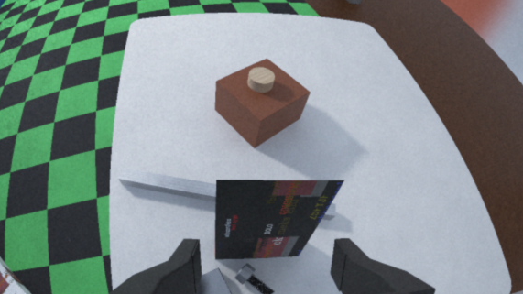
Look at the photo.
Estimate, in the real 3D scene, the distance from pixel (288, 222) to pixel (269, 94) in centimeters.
roughly 11.7 centimetres
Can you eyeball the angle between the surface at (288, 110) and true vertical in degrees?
roughly 1°
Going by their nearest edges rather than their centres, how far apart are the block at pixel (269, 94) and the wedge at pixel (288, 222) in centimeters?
roughly 7.9 centimetres
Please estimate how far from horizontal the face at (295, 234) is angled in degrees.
roughly 79°
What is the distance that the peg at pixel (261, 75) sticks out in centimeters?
roughly 1.0 centimetres
